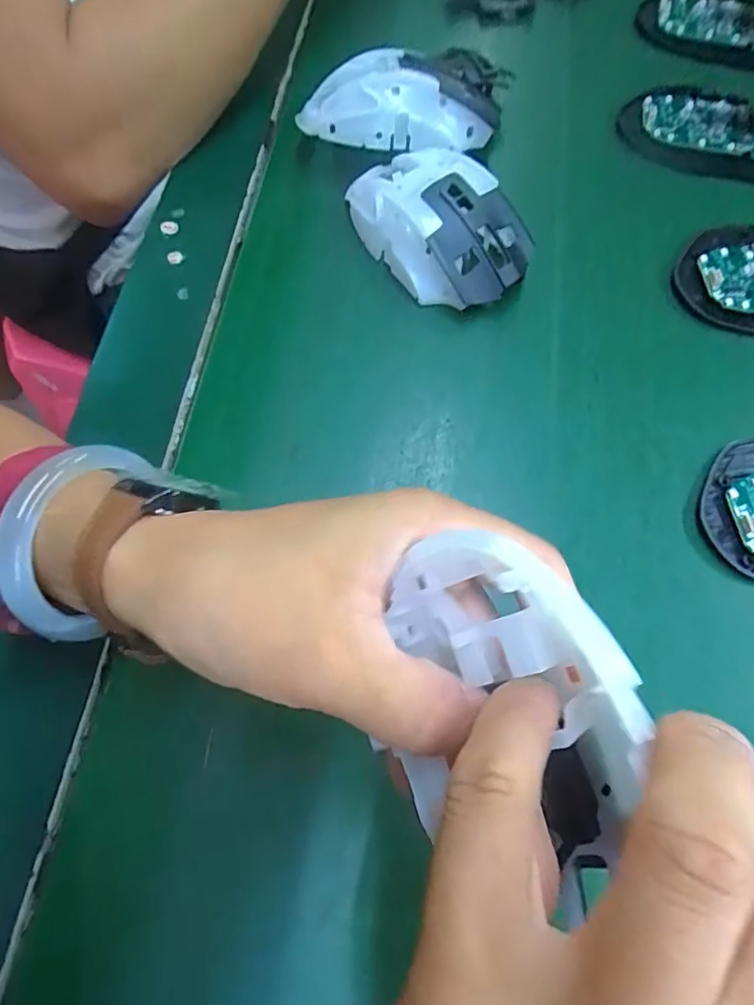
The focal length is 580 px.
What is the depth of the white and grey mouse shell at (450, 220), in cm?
31.8
